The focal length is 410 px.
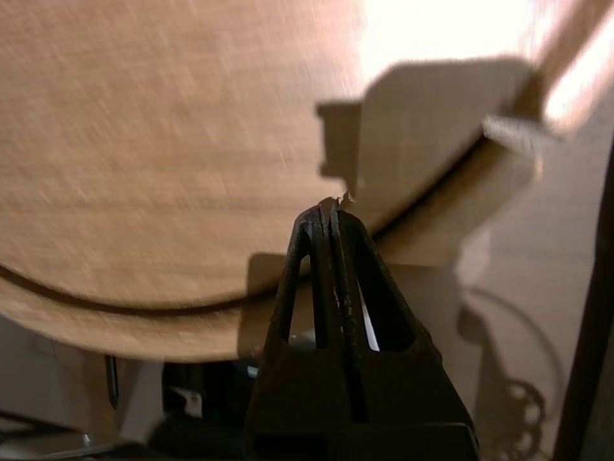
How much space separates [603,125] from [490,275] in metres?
0.26

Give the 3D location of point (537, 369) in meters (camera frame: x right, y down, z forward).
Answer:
(0.373, 0.226, 0.686)

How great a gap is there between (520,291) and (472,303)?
0.241 feet

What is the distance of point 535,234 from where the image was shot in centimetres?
63.7

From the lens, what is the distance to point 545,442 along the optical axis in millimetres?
710

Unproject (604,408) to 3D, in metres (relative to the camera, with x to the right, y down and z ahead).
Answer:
(0.381, 0.228, 0.545)

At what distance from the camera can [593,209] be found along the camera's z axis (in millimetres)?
607

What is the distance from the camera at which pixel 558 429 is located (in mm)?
697

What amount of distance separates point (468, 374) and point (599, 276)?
0.25m

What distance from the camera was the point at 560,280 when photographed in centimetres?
64.4

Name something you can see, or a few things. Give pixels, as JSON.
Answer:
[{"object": "tabletop", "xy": [94, 160]}]

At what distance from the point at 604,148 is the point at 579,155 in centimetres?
3.0

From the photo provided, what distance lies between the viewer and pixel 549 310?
65.9cm

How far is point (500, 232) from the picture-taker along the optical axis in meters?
0.66

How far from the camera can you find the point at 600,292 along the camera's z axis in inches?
24.91
